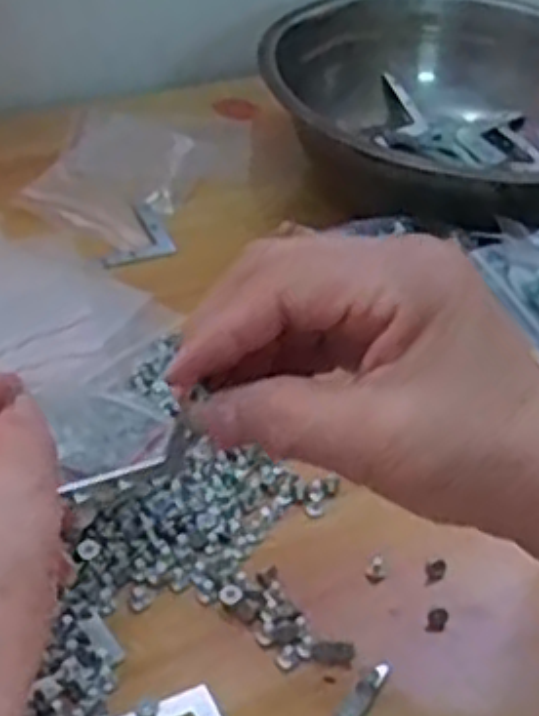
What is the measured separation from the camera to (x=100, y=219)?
0.549m

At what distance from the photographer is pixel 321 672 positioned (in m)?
0.361

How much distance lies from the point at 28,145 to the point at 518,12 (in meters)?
0.293

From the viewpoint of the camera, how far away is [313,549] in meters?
0.397

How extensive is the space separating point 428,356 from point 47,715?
6.39 inches

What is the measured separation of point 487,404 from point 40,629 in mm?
121

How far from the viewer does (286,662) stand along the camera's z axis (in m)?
0.364

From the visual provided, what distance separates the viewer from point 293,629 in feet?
1.214

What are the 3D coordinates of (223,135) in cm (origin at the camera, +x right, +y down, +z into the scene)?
(-2.7, -13.5, 67.0)

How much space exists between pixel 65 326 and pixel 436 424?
223 mm

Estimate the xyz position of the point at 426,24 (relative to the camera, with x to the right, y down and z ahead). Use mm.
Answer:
(92, -196, 640)

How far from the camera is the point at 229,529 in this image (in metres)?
0.400

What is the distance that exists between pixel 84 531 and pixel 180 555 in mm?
34

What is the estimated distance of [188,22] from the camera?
0.666m

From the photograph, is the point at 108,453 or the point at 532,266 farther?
the point at 532,266

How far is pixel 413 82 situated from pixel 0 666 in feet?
1.572

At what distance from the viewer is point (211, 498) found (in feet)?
1.342

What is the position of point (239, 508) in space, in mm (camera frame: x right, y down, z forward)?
(-11, 54, 407)

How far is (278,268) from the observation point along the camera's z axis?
0.295 metres
